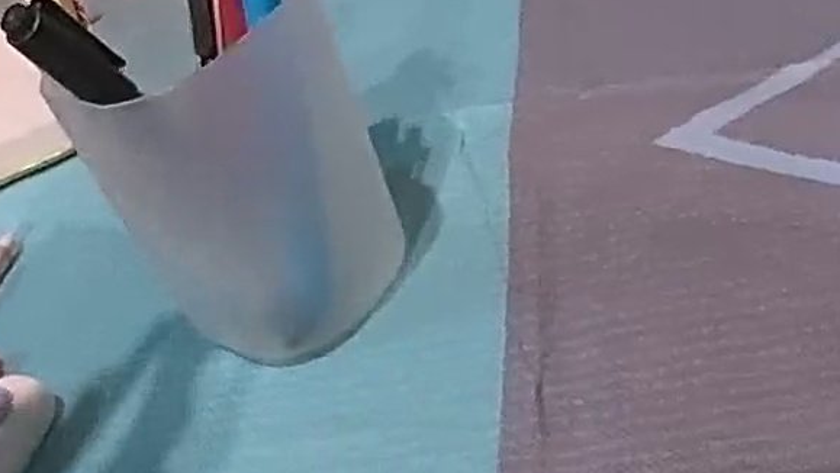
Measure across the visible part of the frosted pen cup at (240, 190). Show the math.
Physical span: about 6.8 cm
Opposite edges: (134, 239), (367, 134)
Span in pixels = sqrt((367 - 134)^2 + (239 - 134)^2) = 256 px
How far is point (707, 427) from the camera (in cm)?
20.5
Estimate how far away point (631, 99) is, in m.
0.295
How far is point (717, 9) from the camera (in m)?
0.321
